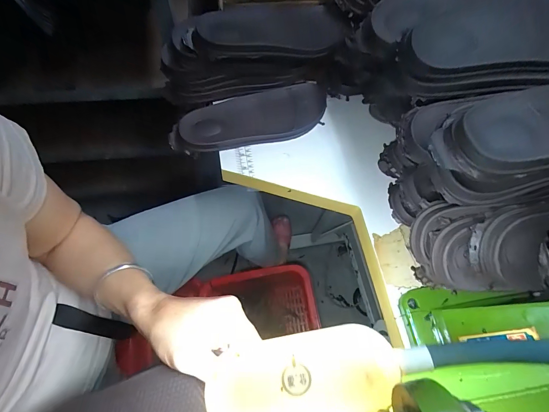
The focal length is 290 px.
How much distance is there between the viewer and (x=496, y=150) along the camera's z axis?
27.4cm

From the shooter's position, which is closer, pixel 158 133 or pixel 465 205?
pixel 465 205

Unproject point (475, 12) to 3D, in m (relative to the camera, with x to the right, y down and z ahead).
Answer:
(0.242, -0.233, 0.355)

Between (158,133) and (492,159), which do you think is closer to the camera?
(492,159)

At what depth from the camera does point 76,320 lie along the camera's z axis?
38.2 centimetres

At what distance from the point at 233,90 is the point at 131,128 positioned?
1.128ft

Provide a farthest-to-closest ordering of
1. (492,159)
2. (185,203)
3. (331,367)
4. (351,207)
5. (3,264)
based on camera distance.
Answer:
(185,203) → (351,207) → (492,159) → (3,264) → (331,367)

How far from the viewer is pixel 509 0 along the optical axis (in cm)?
35.4

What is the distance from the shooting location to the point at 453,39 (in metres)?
0.370

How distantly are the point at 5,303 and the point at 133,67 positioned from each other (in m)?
0.565

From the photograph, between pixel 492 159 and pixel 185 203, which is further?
pixel 185 203

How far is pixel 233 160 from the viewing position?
48.0cm

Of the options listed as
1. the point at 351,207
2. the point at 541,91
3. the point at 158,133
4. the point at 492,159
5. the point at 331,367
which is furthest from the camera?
the point at 158,133

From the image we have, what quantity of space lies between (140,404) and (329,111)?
49.2 cm

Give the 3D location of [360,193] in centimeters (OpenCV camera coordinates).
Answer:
(16.3, -2.5, 56.2)

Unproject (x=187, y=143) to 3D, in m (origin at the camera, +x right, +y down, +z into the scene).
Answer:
(-0.139, -0.100, 0.473)

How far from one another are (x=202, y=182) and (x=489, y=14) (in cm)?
77.2

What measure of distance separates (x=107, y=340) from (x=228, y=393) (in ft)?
1.331

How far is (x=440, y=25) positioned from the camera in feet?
1.190

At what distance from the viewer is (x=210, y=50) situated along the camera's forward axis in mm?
449

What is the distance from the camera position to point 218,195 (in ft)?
2.154

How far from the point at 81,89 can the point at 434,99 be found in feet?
2.250

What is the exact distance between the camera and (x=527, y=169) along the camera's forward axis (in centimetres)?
27.2
